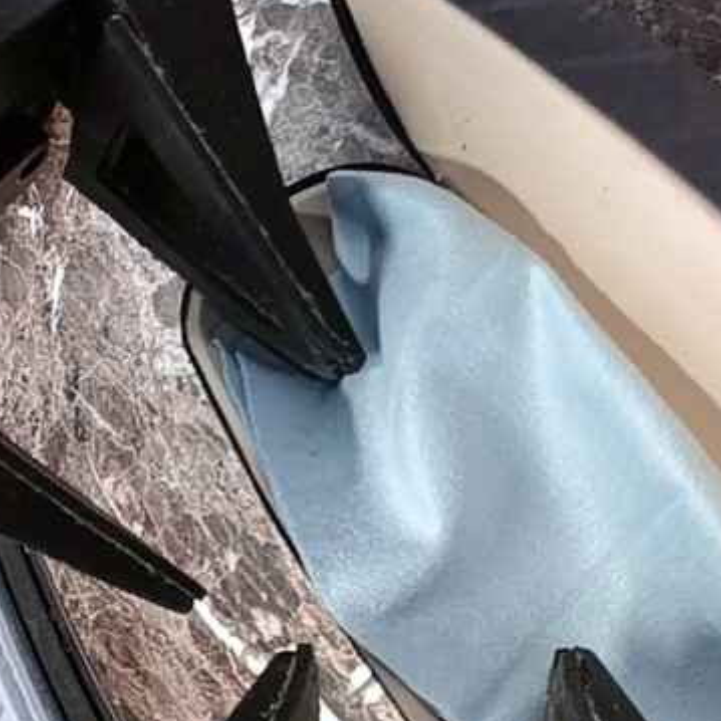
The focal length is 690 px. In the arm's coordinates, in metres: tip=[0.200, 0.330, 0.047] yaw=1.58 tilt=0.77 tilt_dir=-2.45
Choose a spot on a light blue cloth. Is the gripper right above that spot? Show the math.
Light blue cloth: pixel (497, 503)
Going straight down, the gripper lands at: (433, 682)
Offset right in the image ≈ 0.004 m
Offset up in the image ≈ 0.026 m
Image right, in the arm's axes = (cos(yaw), sin(yaw)) = (cos(1.58), sin(1.58)) = (-0.009, 1.000)
Image up, in the arm's axes = (-sin(yaw), cos(yaw)) = (-1.000, -0.009)
Move = offset right · image right + offset up · image up = 0.004 · (-0.009, 1.000) + 0.026 · (-1.000, -0.009) = (-0.026, 0.004) m
New position = tip + move = (0.200, 0.330) + (-0.026, 0.004) = (0.174, 0.334) m
Distance to move = √((-0.026)² + 0.004²) = 0.026 m
Lined up (within 0.02 m)? 0.026 ≥ 0.02, so no
